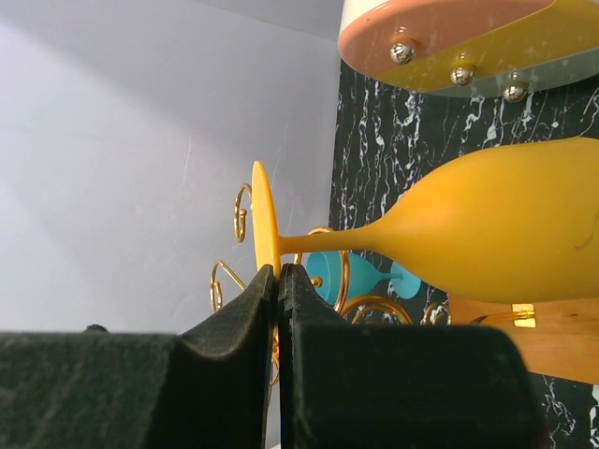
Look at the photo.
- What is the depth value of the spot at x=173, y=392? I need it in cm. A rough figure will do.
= 3
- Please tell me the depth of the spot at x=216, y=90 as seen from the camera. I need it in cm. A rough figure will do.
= 77
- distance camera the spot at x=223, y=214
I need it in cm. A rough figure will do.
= 80
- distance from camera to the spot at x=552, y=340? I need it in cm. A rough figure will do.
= 37
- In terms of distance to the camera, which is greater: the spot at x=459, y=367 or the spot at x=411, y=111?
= spot at x=411, y=111
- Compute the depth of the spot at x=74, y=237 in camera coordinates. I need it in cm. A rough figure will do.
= 69
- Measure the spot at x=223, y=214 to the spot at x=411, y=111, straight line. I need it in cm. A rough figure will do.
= 43
